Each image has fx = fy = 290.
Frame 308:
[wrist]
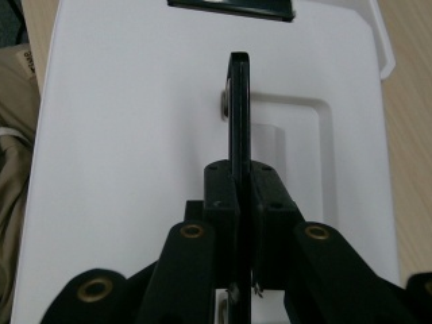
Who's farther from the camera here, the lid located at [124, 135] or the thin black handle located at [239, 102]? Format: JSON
{"answer": "lid"}
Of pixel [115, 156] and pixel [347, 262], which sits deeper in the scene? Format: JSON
{"answer": "pixel [115, 156]"}
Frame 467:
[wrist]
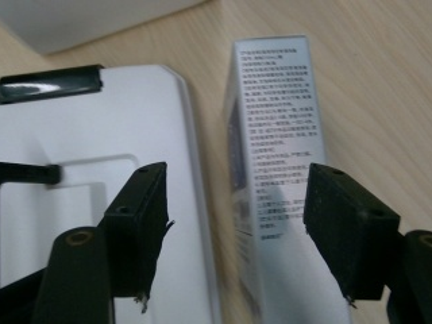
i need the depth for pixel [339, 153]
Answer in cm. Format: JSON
{"answer_cm": 22.1}
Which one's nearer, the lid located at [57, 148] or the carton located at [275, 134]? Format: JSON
{"answer": "carton"}
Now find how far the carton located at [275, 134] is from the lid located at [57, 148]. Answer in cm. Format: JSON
{"answer_cm": 13.9}
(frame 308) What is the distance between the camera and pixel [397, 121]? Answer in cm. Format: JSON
{"answer_cm": 39.8}
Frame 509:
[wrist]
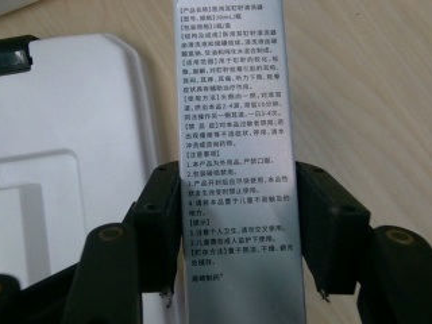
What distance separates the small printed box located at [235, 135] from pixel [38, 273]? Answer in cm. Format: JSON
{"answer_cm": 13.0}
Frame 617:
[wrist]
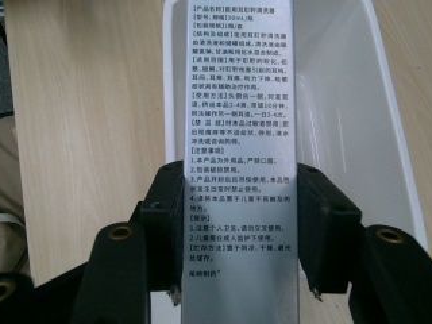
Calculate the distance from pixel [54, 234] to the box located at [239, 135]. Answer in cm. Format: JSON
{"answer_cm": 30.2}
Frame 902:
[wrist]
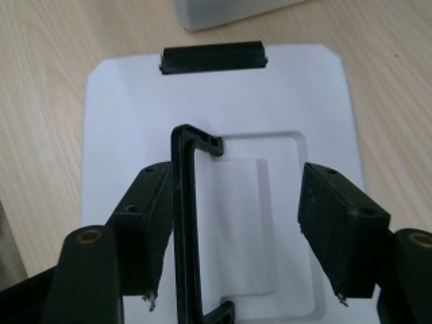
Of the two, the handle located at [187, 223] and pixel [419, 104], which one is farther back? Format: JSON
{"answer": "pixel [419, 104]"}
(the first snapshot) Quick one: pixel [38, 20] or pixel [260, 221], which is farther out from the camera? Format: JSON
{"answer": "pixel [38, 20]"}
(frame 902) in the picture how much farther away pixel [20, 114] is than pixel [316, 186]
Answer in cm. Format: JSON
{"answer_cm": 12.3}
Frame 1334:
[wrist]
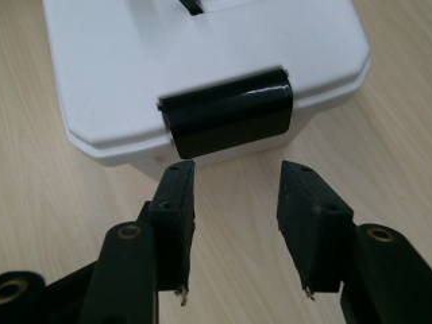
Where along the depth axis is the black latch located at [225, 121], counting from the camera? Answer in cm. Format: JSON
{"answer_cm": 15.5}
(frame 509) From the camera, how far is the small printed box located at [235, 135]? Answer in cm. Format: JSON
{"answer_cm": 8.5}
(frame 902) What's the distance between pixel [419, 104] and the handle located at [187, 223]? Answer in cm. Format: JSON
{"answer_cm": 19.9}
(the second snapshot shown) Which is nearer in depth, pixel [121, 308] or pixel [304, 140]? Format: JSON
{"answer": "pixel [304, 140]"}
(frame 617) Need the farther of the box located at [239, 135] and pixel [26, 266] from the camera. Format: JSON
{"answer": "pixel [26, 266]"}
